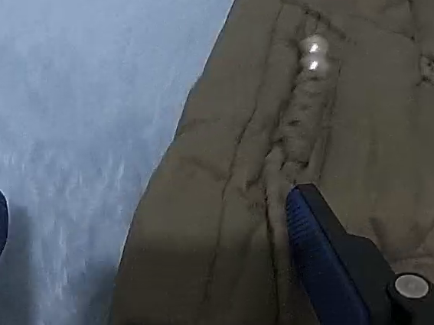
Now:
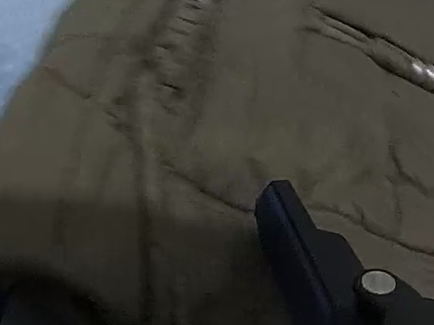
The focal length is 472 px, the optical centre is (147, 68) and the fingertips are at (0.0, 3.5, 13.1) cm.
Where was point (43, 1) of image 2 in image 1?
[172, 63]
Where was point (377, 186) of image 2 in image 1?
out of view
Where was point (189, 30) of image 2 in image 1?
[313, 103]
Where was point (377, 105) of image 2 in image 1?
out of view
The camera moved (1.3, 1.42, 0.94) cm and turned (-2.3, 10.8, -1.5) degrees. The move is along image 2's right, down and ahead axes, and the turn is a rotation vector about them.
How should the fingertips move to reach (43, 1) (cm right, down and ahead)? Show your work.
In image 1: (172, 63)
Lens distortion: small
Corrected for the turn = (172, 63) rotated by (2.3, -10.8, 1.5) degrees = (83, 43)
Parallax in y = 43 - 1 = 42 px
Pixels from centre = 43 - 68 = -25 px
Depth = (focal length × move down - pixels from centre × move ahead) / parallax = (472 × 1.42 - (-25) × 0.94) / 42 = (670.24 - (-23.5)) / 42 = 693.74 / 42 = 16.5 cm
Right of the camera = (x - centre x) × depth / focal length = (43 - 147) × 16.5 / 472 = -3.6 cm
Down from the camera = (y - centre y) × depth / focal length = (1 - 68) × 16.5 / 472 = -2.3 cm
Offset = (right, down, depth) - fingertips = (-3.6, -2.3, 16.5) - (0.0, 3.5, 13.1) = (-3.6, -5.8, 3.4) cm
Would the fingertips close on that exact spot? no
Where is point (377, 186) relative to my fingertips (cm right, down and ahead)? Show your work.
In image 1: out of view, so can't triangulate
Depth by eye ≈ 14.0 cm
Right of the camera ≈ 7.7 cm
Down from the camera ≈ 3.9 cm
Offset = (right, down, depth) - fingertips = (7.7, 3.9, 14.0) - (0.0, 3.5, 13.1) = (7.7, 0.4, 0.9) cm
Would the fingertips close on that exact spot? no
